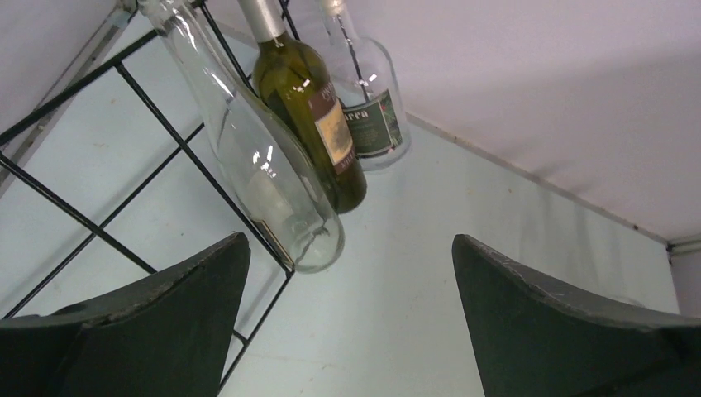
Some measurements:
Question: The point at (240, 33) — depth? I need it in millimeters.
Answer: ~540 millimeters

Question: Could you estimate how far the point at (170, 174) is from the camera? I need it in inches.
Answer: ~16.4 inches

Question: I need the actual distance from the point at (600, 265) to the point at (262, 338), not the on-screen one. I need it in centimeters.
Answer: ~64.6 centimeters

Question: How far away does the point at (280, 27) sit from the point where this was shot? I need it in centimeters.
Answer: ~30.7 centimeters

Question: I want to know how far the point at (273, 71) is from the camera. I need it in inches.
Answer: ~12.7 inches

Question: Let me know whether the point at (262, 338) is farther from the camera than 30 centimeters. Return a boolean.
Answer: True

